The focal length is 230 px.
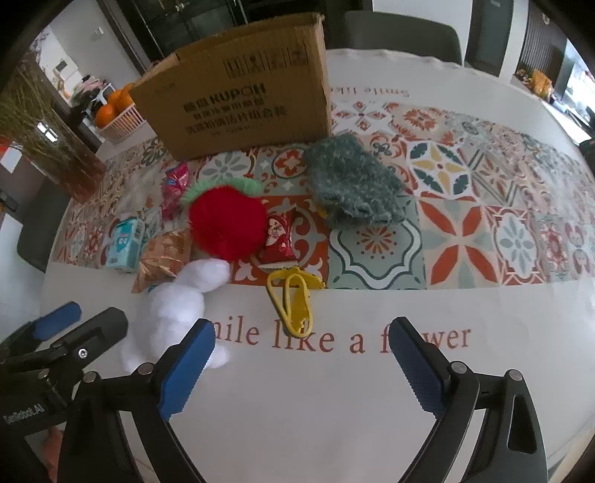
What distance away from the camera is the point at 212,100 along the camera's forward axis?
0.20 m

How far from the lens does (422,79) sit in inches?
12.19

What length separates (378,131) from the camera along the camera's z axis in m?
0.26

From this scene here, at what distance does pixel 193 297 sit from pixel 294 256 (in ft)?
0.32

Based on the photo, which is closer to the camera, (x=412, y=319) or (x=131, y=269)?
(x=412, y=319)

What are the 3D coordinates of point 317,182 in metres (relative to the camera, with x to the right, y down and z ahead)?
(0.015, -0.068, 0.207)

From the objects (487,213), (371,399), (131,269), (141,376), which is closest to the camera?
(141,376)

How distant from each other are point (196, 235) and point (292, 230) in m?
0.09

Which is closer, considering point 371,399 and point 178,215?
point 371,399

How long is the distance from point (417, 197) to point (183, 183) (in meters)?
0.29

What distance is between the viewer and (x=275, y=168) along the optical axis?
0.26 m

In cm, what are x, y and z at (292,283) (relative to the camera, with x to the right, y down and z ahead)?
(-0.8, 2.4, 20.0)

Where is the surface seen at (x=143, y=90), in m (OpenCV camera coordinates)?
(-0.187, -0.196, 0.169)

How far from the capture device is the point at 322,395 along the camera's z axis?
169mm

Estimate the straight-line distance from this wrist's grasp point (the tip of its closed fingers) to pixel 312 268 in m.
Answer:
0.09

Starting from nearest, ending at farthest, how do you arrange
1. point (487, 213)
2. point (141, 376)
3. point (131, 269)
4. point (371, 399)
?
point (141, 376)
point (371, 399)
point (487, 213)
point (131, 269)

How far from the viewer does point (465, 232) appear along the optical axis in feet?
0.64

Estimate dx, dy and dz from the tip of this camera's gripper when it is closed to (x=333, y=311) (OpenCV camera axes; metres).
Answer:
(0.027, 0.012, 0.064)

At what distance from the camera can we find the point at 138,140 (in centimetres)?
38.8

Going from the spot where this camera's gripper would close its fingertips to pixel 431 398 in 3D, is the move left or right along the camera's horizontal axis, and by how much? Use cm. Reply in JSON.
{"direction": "right", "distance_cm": 4.7}

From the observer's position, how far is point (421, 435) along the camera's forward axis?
13.8cm

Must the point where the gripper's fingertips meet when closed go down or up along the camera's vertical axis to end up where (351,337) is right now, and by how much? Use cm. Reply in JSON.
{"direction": "down", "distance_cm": 3.3}

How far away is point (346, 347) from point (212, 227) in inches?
6.00

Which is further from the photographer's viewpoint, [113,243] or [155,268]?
[113,243]

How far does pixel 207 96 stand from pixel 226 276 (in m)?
0.20

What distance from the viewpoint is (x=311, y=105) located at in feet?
0.69

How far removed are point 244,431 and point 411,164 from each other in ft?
1.11
